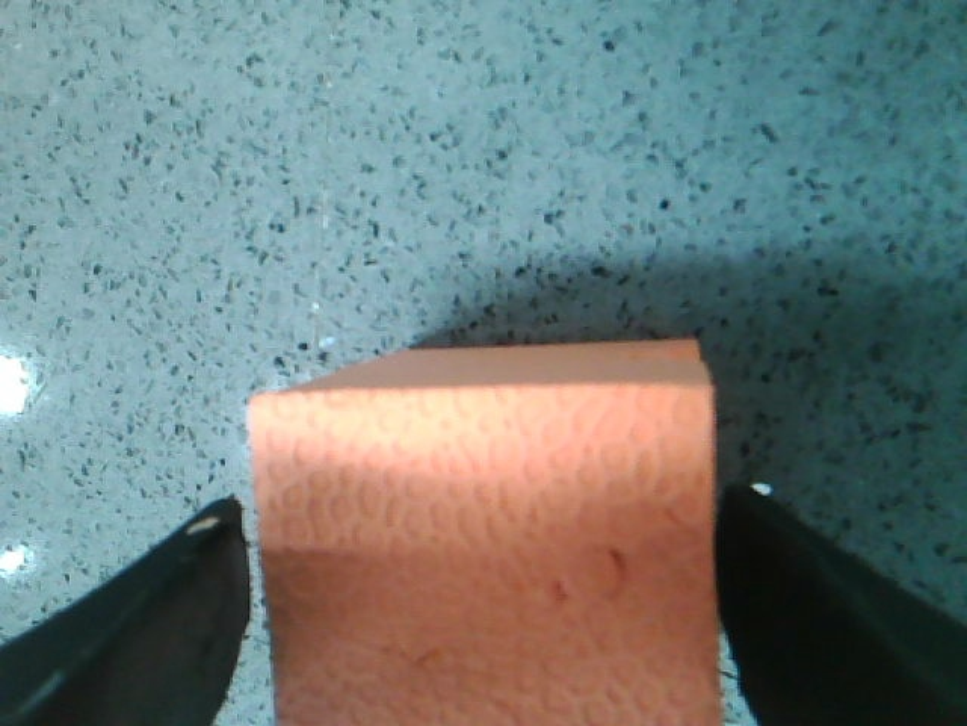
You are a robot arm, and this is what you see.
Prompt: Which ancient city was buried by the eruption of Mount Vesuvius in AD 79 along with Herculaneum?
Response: Pompeii

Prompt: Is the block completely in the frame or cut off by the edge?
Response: It is cut off by the bottom edge of the picture.

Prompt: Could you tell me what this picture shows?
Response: An orange block with a bumpy surface sits between two dark, blurry gripper fingers over a speckled grey surface.

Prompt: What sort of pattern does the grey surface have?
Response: Small dark speckles

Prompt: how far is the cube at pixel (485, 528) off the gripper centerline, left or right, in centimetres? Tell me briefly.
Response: Around 0.2 cm left.

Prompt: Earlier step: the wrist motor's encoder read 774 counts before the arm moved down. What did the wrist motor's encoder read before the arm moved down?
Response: It read 774 counts.

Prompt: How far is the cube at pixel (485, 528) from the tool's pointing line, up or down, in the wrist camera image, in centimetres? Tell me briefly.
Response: 1.8 cm up.

